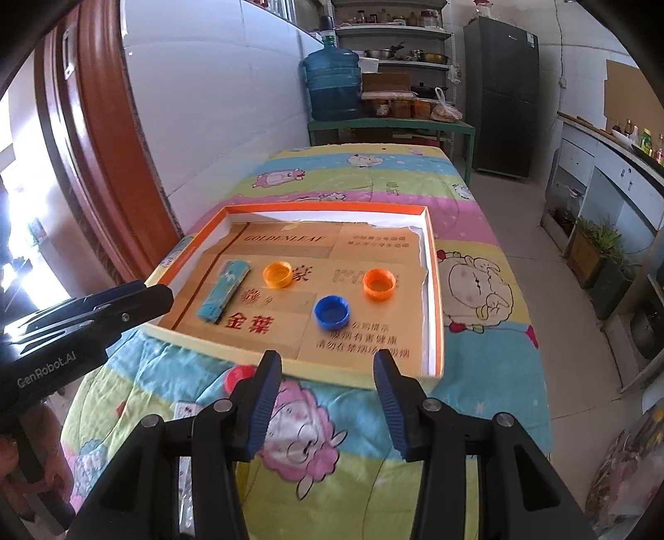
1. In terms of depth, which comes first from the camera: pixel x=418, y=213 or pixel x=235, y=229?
Pixel x=418, y=213
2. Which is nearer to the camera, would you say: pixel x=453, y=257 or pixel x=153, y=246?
Pixel x=453, y=257
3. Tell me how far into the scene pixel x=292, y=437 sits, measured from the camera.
About 16.1 centimeters
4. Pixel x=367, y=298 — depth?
About 24.1 centimeters
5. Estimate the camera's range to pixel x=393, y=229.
About 31.8 centimeters
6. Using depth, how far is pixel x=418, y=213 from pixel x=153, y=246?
About 40.4 centimeters
